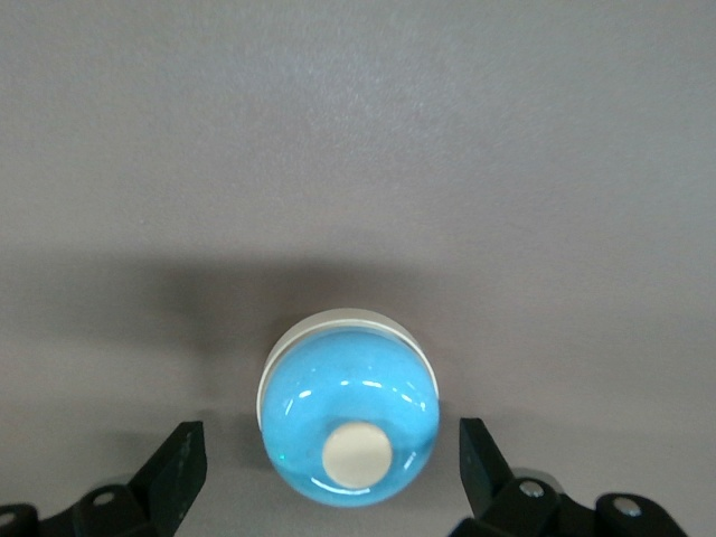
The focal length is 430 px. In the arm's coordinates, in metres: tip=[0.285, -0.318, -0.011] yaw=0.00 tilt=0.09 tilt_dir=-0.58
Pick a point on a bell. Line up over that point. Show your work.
Bell: pixel (349, 423)
Where the gripper would land: (331, 427)
Offset right in the picture ≈ 0.004 m
Offset up in the picture ≈ 0.025 m
Picture right, in the arm's axes = (cos(yaw), sin(yaw)) = (cos(0.00), sin(0.00)) = (1.000, 0.000)
Picture up, in the arm's axes = (-sin(yaw), cos(yaw)) = (0.000, 1.000)
Move = offset right * picture right + offset up * picture up = 0.004 * (1.000, 0.000) + 0.025 * (0.000, 1.000) = (0.004, 0.025) m
New position = tip + move = (0.285, -0.318) + (0.004, 0.025) = (0.289, -0.293) m
Length of the move = sqrt(0.004^2 + 0.025^2) = 0.025 m
Lined up before the move (within 0.02 m)? 0.025 >= 0.02, so no
